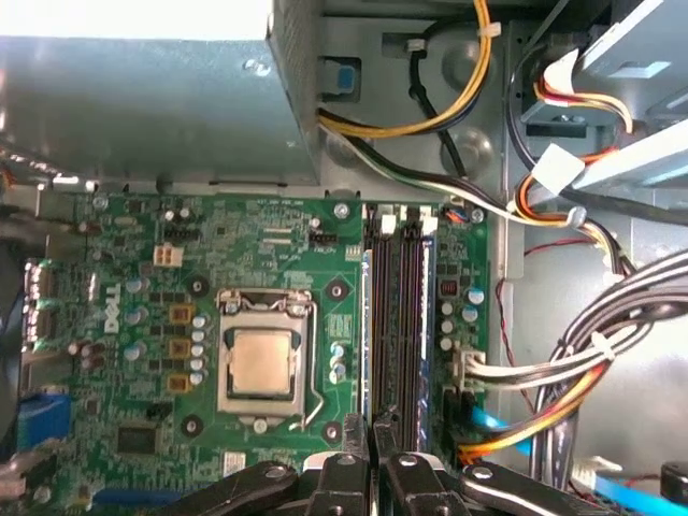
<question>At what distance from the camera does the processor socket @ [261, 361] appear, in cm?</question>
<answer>Depth: 22.3 cm.</answer>
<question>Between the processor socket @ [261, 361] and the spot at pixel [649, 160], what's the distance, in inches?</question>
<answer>I'd say 7.3 in.</answer>
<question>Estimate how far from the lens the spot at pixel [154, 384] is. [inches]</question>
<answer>I'd estimate 9.0 in.</answer>
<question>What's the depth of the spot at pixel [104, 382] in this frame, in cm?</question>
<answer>Its depth is about 22.9 cm.</answer>
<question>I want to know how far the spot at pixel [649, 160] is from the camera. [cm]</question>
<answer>About 12.4 cm from the camera.</answer>
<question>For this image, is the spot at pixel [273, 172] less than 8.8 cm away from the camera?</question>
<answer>no</answer>
